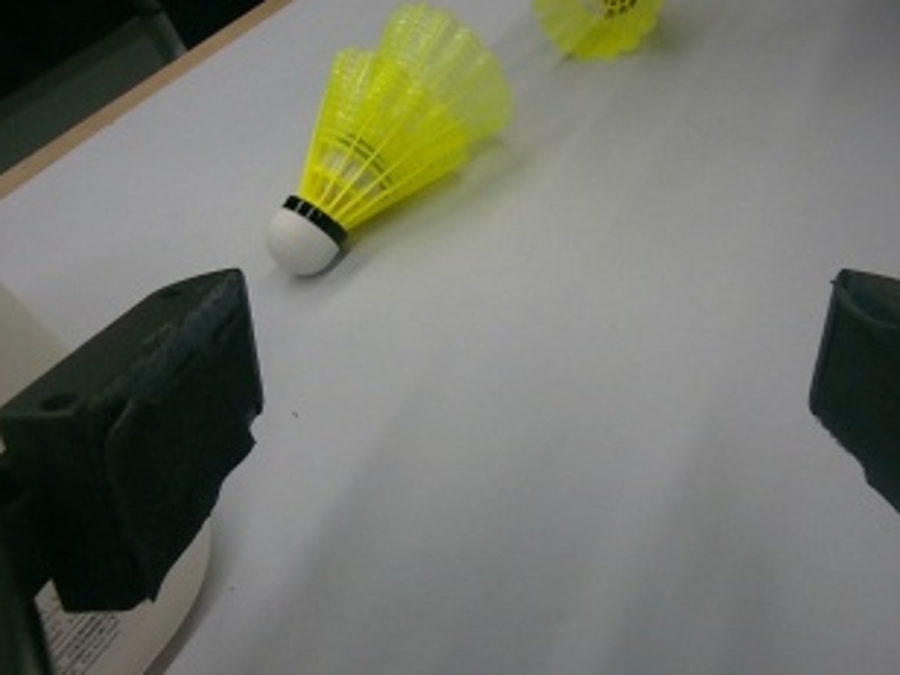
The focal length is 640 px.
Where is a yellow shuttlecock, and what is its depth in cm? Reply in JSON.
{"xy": [597, 10], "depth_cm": 32.3}
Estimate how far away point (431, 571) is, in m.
0.155
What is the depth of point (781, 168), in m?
0.229
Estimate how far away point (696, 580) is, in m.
0.140
